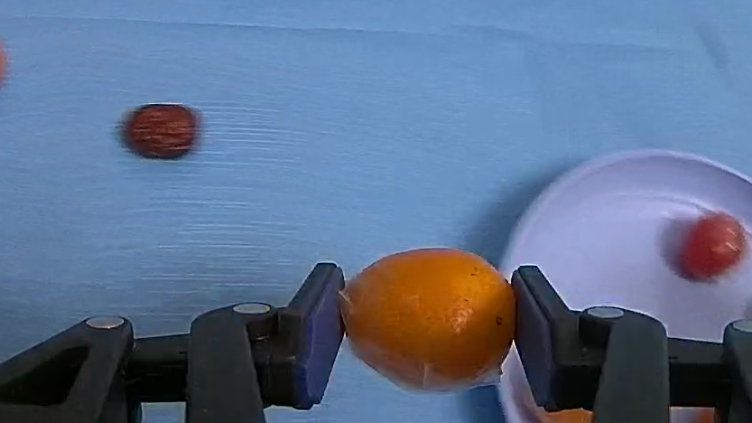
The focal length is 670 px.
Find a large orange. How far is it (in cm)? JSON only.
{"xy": [429, 319], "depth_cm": 12.5}
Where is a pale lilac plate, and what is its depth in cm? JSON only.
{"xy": [604, 230], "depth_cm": 30.5}
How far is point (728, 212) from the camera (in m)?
0.321
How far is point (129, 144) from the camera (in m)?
0.266
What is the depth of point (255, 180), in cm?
28.1
